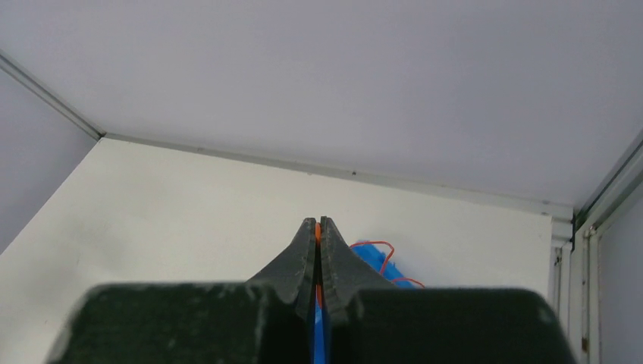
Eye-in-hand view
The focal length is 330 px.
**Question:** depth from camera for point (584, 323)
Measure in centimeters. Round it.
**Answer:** roughly 41cm

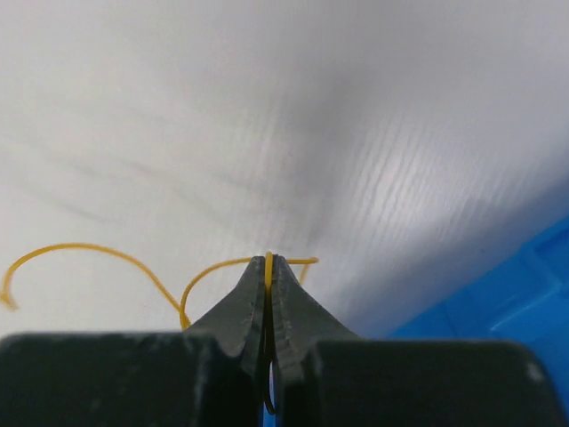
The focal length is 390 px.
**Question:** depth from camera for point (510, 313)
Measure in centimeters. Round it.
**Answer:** roughly 15cm

